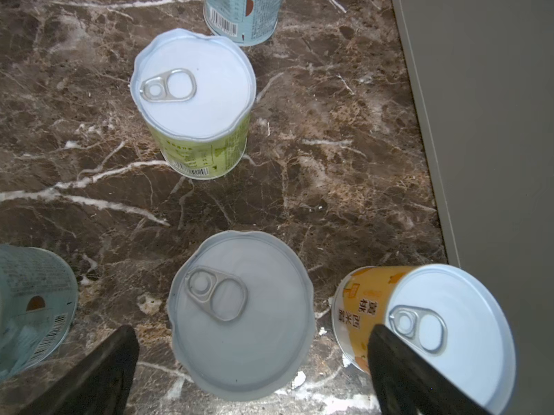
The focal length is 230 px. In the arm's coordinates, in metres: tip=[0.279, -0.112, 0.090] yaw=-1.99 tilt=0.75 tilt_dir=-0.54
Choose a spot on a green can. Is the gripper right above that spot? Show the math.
Green can: at (193, 84)
Where the gripper would land: (243, 330)
Error right in the image: about -0.033 m
Error up in the image: about 0.130 m
Image right, in the arm's axes = (cos(yaw), sin(yaw)) = (cos(-1.99), sin(-1.99)) = (-0.407, -0.913)
Image up, in the arm's axes = (-sin(yaw), cos(yaw)) = (0.913, -0.407)
Move = error right * image right + error up * image up = -0.033 * (-0.407, -0.913) + 0.130 * (0.913, -0.407) = (0.132, -0.023) m
Goal = tip + move = (0.279, -0.112) + (0.132, -0.023) = (0.411, -0.135) m
Length of the move = sqrt(0.132^2 + (-0.023)^2) = 0.134 m
Lined up (within 0.02 m)? 0.134 >= 0.02, so no
